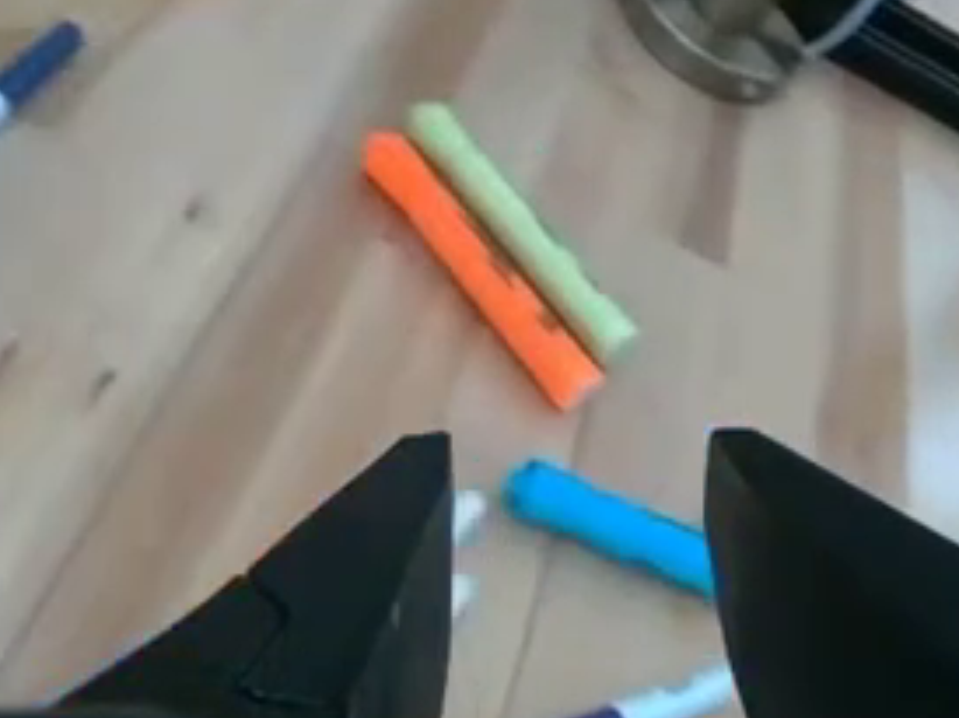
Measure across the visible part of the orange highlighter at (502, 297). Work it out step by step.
True size ≈ 12.1 cm
Edge pixels: (369, 137), (582, 393)
Size in pixels = √((582 − 369)² + (393 − 137)²) = 333 px
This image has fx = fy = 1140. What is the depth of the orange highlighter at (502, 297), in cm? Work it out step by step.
Distance = focal length × true size ÷ size in pixels = 1140 × 12.1 ÷ 333 = 41.4 cm
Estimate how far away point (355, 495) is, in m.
0.090
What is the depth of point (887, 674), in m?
0.071
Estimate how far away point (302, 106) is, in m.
0.428
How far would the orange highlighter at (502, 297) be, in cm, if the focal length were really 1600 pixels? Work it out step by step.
Distance = focal length × true size ÷ size in pixels = 1600 × 12.1 ÷ 333 = 58.1 cm
